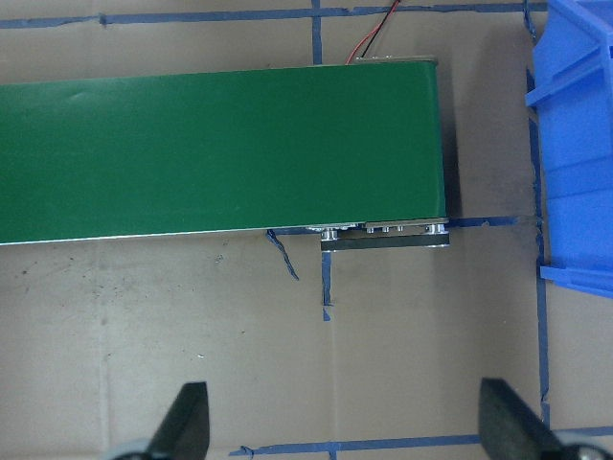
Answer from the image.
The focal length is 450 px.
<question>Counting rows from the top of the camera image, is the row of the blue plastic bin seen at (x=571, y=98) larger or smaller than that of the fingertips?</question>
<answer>Smaller.</answer>
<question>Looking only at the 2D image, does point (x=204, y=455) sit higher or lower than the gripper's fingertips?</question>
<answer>Lower.</answer>
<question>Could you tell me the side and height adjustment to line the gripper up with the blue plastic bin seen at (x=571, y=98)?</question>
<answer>0.238 m to the right, 0.153 m up.</answer>
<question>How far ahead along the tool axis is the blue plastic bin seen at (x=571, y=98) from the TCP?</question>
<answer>0.283 m.</answer>
